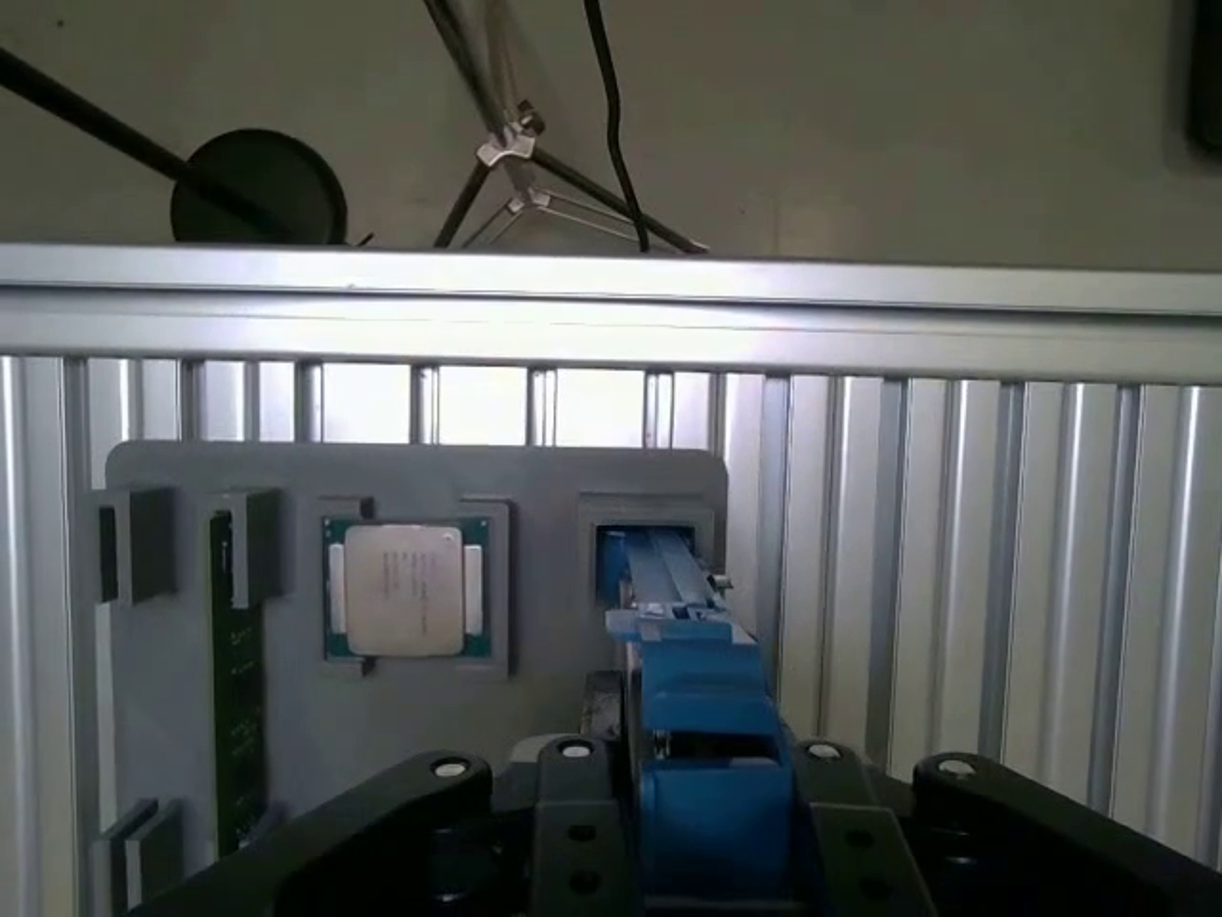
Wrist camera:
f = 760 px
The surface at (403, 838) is 158 millimetres above the tabletop.
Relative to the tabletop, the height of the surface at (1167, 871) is 171 millimetres.
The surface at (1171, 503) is 0 millimetres above the tabletop.
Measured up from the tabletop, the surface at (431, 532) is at 18 millimetres.
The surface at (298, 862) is 171 millimetres above the tabletop.
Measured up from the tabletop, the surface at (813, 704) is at 0 millimetres.
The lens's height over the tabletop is 255 millimetres.
